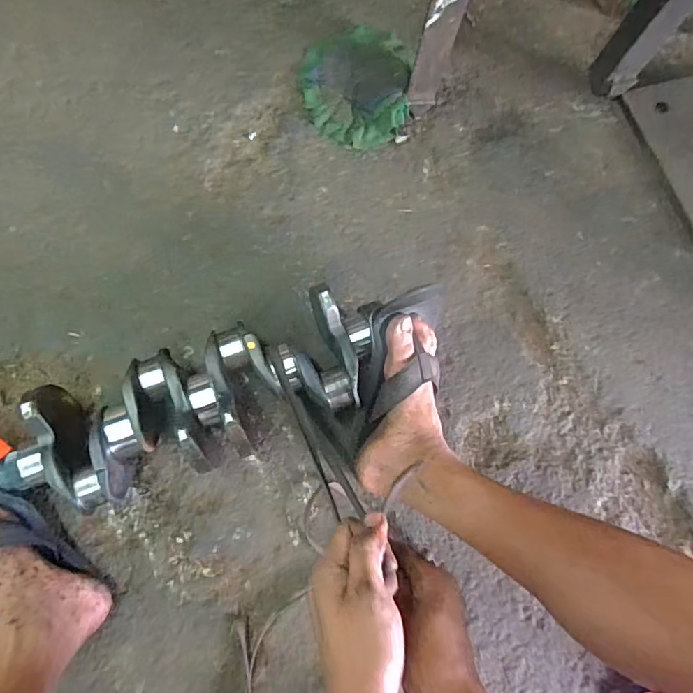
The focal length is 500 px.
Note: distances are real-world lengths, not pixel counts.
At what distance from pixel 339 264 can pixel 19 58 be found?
651 millimetres

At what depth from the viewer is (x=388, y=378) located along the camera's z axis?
1.937ft

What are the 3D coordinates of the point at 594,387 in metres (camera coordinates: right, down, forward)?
(0.360, 0.059, 0.739)

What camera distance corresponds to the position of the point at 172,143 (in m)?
0.778

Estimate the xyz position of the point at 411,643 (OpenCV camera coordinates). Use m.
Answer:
(0.048, 0.223, 0.381)

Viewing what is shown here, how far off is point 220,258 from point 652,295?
0.663 metres

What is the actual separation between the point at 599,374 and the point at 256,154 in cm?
61.7

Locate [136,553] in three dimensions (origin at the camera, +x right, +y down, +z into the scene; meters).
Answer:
(-0.267, 0.263, 0.630)

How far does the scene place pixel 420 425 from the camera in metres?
0.594

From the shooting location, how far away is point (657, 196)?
0.813 meters

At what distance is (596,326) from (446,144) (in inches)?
14.57

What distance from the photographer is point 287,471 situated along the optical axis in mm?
663

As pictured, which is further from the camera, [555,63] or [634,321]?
[555,63]

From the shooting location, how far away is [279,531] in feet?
2.115

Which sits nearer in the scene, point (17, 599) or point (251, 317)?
point (17, 599)

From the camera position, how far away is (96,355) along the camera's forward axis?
2.291ft

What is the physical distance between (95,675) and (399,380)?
0.508 m

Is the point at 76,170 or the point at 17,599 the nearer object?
the point at 17,599

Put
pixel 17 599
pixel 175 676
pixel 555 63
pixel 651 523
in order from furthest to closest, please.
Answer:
pixel 555 63 > pixel 651 523 > pixel 175 676 > pixel 17 599

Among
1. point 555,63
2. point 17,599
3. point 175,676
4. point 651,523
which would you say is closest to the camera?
point 17,599

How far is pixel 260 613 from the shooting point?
62.3 centimetres

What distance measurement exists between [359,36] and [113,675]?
993 mm

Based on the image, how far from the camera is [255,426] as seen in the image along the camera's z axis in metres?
0.676
